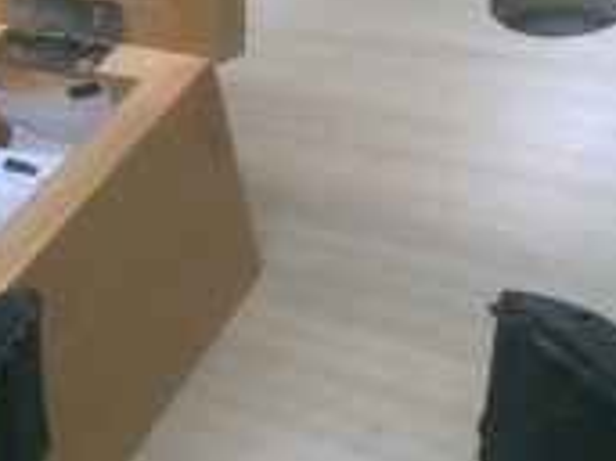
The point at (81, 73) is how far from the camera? 18.9 centimetres
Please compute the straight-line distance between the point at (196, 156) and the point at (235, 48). 2.8 centimetres
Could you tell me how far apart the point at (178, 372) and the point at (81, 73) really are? 8.1 centimetres
